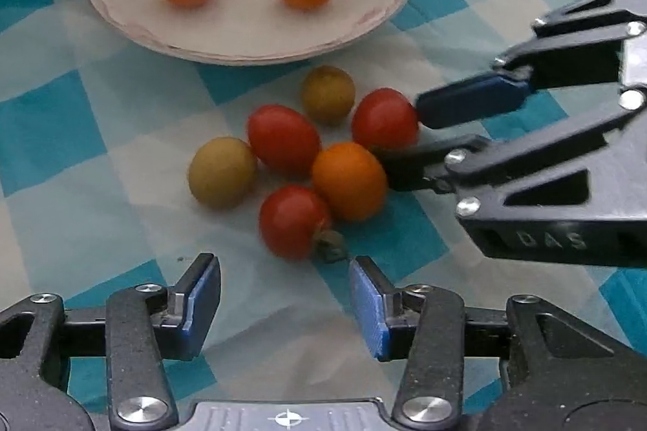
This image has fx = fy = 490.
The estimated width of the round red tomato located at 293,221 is 1.1 inches.
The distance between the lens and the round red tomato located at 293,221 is 7.0 inches.
